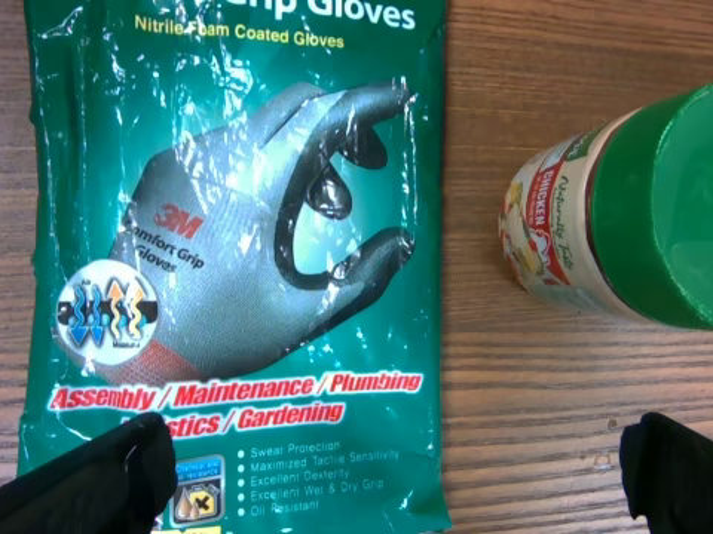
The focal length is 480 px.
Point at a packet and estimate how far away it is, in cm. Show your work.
Position in the image: (236, 116)
Edge pixels: (34, 267), (438, 267)
Span in the image = 438 - 34 = 404 px
Physical span: about 12.9 cm
Distance from the camera = focal length * physical span / span in the image = 480 * 12.9 / 404 = 15.3 cm
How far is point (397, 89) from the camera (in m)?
0.168
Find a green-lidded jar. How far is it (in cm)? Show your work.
Position in the image: (679, 214)
Edge pixels: (679, 97), (679, 325)
Span in the image = 325 - 97 = 228 px
Physical span: about 5.8 cm
Distance from the camera = focal length * physical span / span in the image = 480 * 5.8 / 228 = 12.2 cm
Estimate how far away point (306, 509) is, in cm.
15.9
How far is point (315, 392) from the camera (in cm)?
16.1
